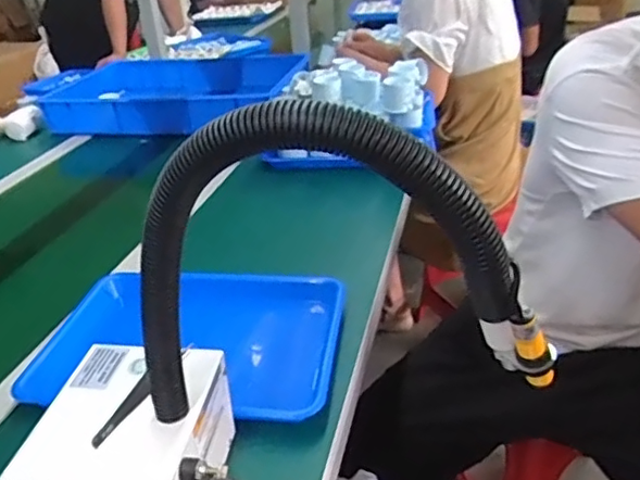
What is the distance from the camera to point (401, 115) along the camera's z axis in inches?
45.12

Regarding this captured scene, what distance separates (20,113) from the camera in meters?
1.532

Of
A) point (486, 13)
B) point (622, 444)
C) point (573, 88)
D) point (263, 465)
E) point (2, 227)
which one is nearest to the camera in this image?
point (263, 465)

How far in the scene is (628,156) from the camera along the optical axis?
639 millimetres

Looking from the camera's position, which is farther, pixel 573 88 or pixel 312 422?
pixel 573 88

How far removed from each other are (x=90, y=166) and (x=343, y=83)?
2.415ft

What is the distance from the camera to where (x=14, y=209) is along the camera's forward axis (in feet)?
5.236

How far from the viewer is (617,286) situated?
838mm

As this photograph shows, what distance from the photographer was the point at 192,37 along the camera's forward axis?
2.373 m

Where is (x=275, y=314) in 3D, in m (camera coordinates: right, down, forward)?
(-0.058, 0.096, 0.800)

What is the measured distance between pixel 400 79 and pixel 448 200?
0.839m

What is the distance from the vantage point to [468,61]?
144.7 centimetres

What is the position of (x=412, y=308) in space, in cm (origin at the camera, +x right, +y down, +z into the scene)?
(28.4, 21.2, 192.3)

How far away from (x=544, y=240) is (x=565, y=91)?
271 millimetres

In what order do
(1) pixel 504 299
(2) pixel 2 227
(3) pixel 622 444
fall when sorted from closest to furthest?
1. (1) pixel 504 299
2. (3) pixel 622 444
3. (2) pixel 2 227

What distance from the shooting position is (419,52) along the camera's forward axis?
1.409 metres

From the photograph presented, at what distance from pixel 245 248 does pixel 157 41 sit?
3.956 feet

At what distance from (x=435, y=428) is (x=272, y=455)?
34.8 cm

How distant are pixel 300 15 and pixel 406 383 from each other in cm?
124.5

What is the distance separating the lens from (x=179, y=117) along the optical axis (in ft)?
4.709

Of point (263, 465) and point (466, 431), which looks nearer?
point (263, 465)

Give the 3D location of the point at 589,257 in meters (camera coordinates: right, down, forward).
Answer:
(0.361, 0.024, 0.842)
